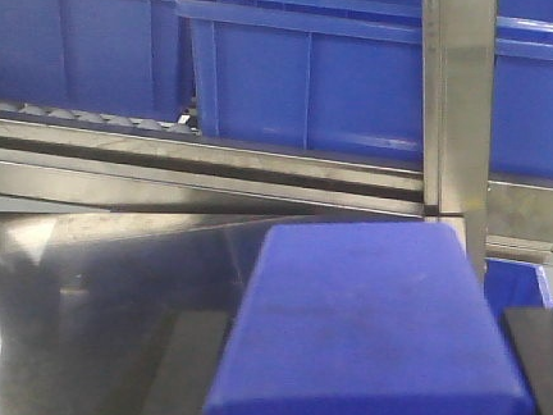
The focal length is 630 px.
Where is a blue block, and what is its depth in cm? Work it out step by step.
Position in the image: (370, 386)
Endpoints: (220, 365), (516, 365)
Span in the image = 516 − 220 = 296 px
Actual span ≈ 3.9 cm
Distance = focal length × actual span / span in the image = 630 × 3.9 / 296 = 8.3 cm
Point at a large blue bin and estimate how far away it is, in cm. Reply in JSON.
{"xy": [68, 22], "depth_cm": 70.7}
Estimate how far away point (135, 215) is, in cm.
66.3
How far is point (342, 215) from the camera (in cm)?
65.6
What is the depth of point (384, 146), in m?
0.697
